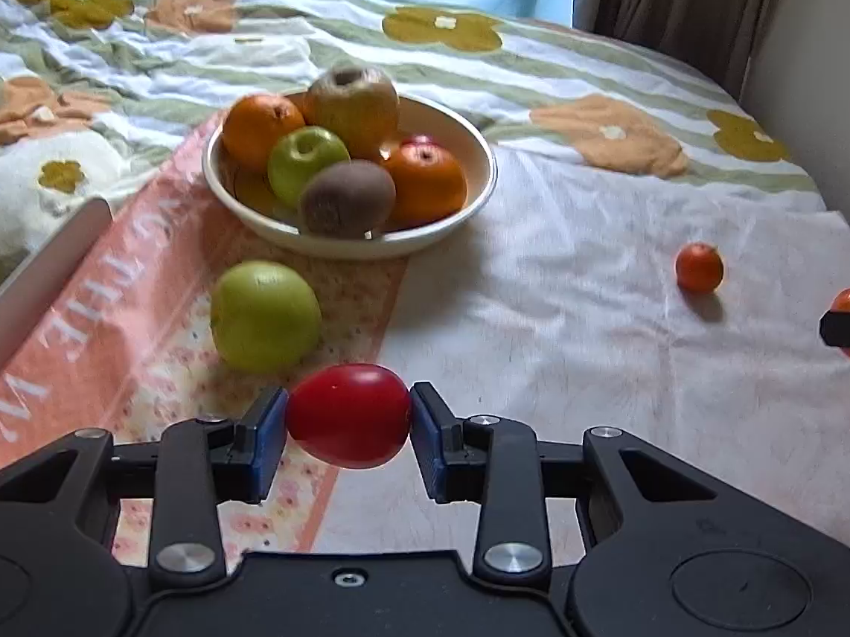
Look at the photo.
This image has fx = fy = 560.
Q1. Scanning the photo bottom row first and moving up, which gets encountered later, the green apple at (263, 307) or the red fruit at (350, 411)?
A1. the green apple

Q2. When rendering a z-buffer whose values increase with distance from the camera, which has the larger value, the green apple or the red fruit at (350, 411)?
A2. the green apple

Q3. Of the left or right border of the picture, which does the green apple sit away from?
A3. right

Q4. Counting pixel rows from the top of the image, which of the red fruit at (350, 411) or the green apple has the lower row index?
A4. the green apple

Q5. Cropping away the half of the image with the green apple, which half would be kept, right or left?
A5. right

